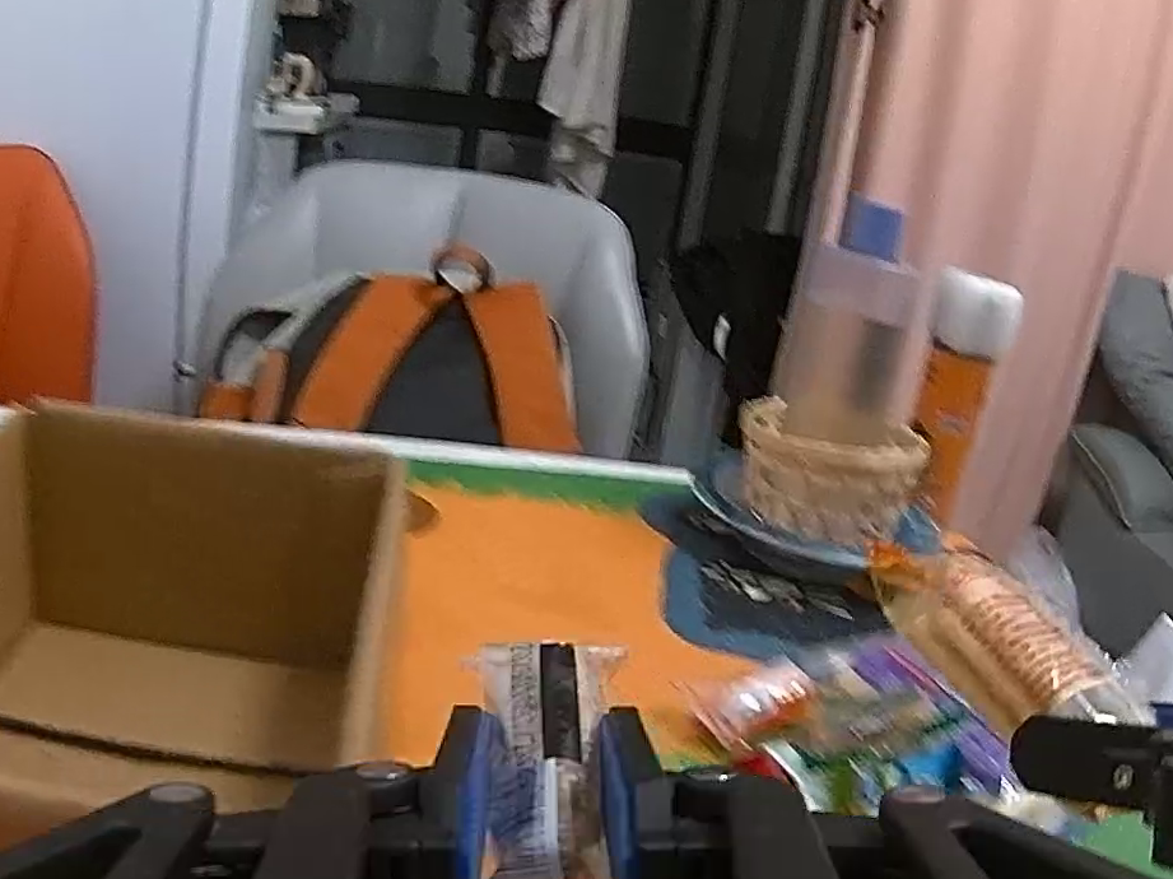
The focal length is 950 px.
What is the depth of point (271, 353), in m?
0.862
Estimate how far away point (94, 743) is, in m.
0.301
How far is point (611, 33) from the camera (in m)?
2.440
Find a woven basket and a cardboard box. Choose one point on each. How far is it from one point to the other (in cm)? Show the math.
Woven basket: at (823, 489), depth ≈ 52.1 cm
Cardboard box: at (115, 605), depth ≈ 35.9 cm
Difference across the image ≈ 33.5 cm
Depth difference = 52.1 − 35.9 = 16.2 cm
Distance = √(difference across the image² + depth difference²) = √(33.5² + 16.2²) = 37.2 cm
